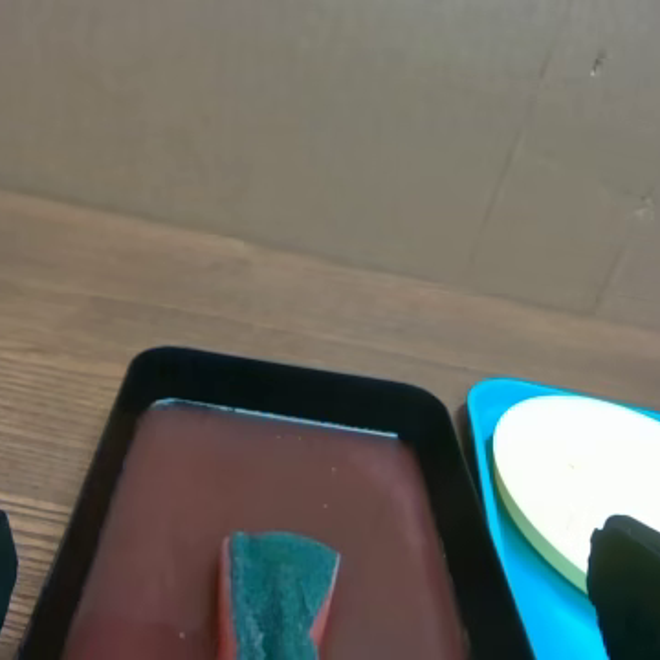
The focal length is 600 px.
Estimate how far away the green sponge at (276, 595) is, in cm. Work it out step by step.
Actual span ~ 4.3 cm
Endpoints: (230, 595), (330, 595)
Apparent span = 330 - 230 = 100 px
Depth = focal length * actual span / apparent span = 600 * 4.3 / 100 = 25.8 cm
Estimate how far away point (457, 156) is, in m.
0.551
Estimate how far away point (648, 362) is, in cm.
56.5
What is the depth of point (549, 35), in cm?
50.0
